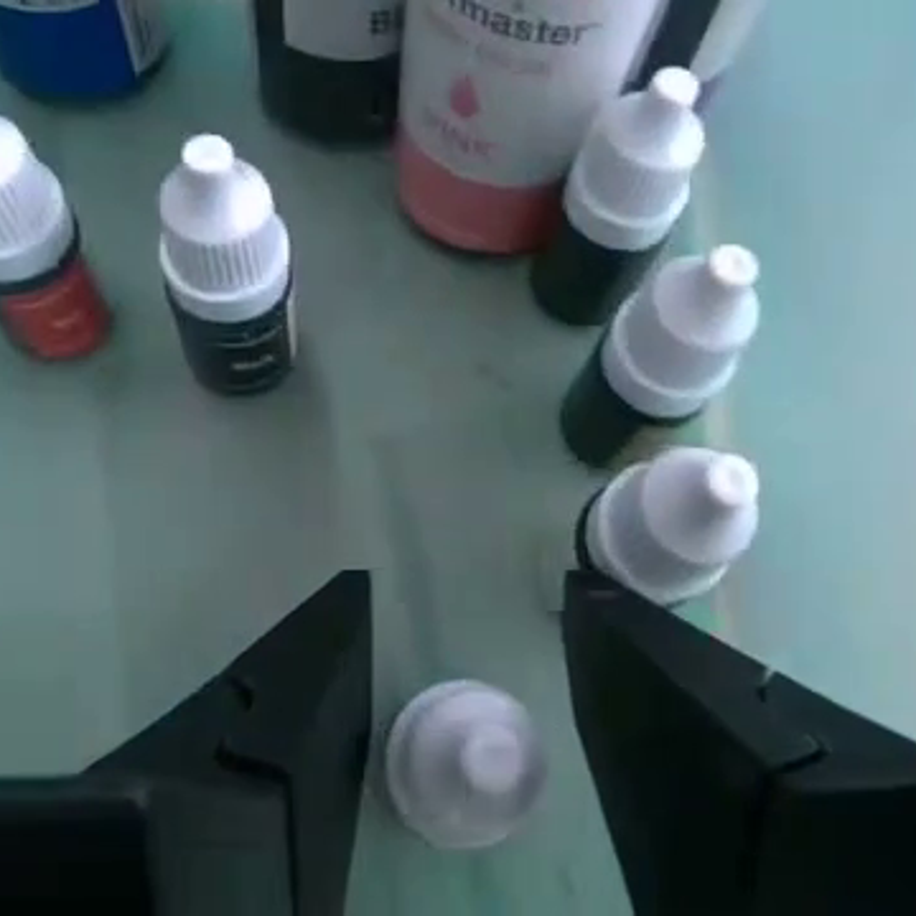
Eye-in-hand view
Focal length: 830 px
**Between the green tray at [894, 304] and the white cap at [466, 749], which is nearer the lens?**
The white cap.

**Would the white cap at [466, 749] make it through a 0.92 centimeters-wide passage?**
No.

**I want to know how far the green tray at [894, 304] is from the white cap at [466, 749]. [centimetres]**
About 13.4 centimeters.

